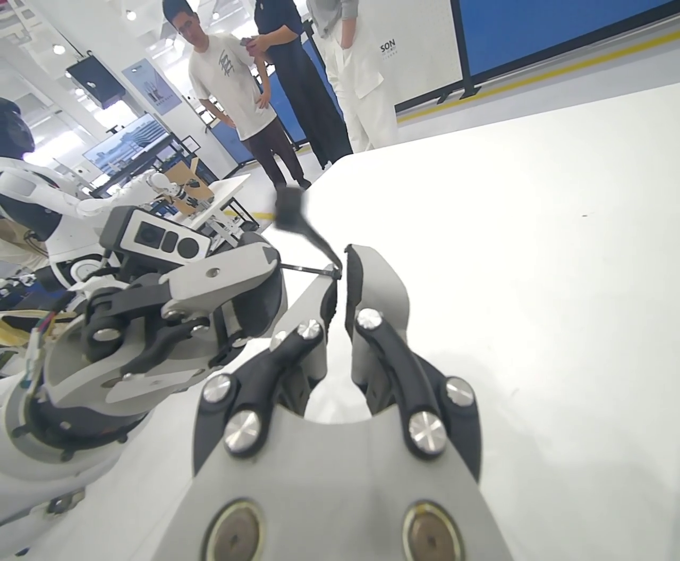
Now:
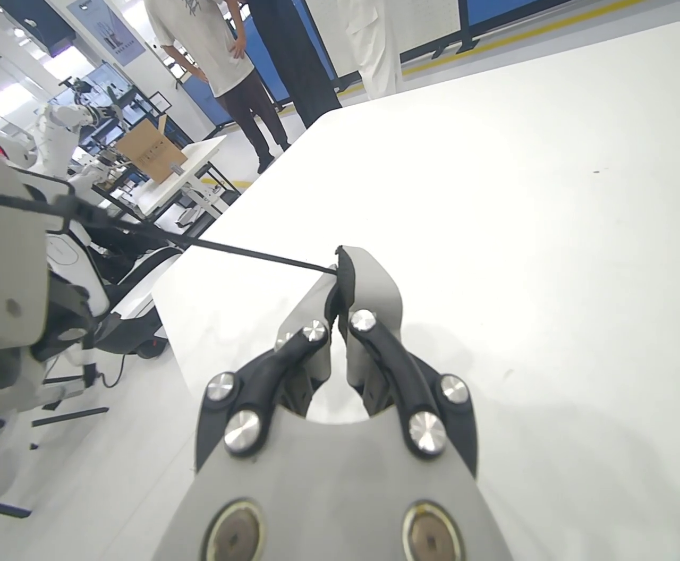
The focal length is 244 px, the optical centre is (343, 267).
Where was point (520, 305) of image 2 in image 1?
[523, 331]
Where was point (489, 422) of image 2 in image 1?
[499, 435]
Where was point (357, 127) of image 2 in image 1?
[372, 170]
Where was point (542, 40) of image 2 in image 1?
[541, 85]
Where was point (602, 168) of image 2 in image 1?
[589, 212]
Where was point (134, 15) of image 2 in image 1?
[174, 74]
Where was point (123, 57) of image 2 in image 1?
[162, 108]
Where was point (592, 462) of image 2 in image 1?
[590, 470]
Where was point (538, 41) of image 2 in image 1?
[537, 86]
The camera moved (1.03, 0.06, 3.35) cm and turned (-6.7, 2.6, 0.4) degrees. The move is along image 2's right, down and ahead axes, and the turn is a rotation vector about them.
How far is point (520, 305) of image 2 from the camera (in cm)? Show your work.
Same point in image 1: (523, 331)
Lens distortion: small
Corrected for the turn = (523, 331) rotated by (6.7, -2.6, -0.4) degrees = (503, 299)
Disparity in x = 503 - 520 = -17 px
Pixels from centre = 503 - 343 = 160 px
Depth = (focal length × move right - pixels from centre × move ahead) / disparity = (244 × 1.03 - 160 × 3.35) / (-17) = (251.32 - 536) / (-17) = -284.68 / (-17) = 16.7 cm
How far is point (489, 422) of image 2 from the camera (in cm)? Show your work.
Same point in image 1: (499, 435)
Lens distortion: small
Corrected for the turn = (499, 435) rotated by (6.7, -2.6, -0.4) degrees = (475, 391)
Disparity in y = 391 - 422 = -31 px
Pixels from centre = 391 - 267 = 124 px
Depth = (focal length × move down - pixels from centre × move ahead) / disparity = (244 × 0.06 - 124 × 3.35) / (-31) = (14.64 - 415.4) / (-31) = -400.76 / (-31) = 12.9 cm
